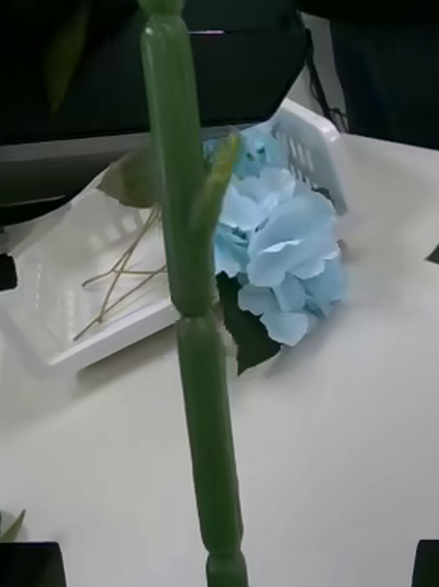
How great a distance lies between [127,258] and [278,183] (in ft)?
1.024

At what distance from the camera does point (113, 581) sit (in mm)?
400

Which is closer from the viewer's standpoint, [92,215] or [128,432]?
[128,432]

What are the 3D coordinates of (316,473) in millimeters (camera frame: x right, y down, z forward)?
(64, 119, 402)

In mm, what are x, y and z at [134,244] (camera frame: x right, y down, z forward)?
(-111, -65, 786)

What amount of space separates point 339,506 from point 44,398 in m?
0.339

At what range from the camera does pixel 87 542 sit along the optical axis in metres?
0.436

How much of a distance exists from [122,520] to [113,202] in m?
0.449

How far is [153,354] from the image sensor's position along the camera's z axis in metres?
0.589

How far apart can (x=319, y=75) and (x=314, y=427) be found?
7.289 feet

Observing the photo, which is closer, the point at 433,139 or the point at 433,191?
the point at 433,191

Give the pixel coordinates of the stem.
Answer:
(192,305)

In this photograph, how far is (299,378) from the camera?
48.1 centimetres

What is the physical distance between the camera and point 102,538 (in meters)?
0.432

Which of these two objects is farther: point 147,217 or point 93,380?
point 147,217

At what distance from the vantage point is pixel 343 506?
14.75 inches

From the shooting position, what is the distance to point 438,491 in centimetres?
35.7

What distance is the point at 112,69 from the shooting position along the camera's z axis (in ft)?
0.378
